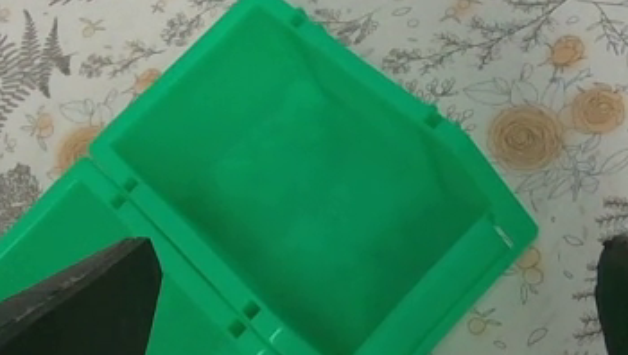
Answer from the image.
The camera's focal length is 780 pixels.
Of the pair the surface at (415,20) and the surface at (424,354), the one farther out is the surface at (415,20).
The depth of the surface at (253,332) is 0.327 m.
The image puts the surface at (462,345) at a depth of 0.376 m.
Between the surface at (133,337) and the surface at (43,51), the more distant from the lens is the surface at (43,51).
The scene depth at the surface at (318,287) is 0.407 m.
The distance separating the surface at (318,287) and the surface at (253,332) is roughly 0.085 m.
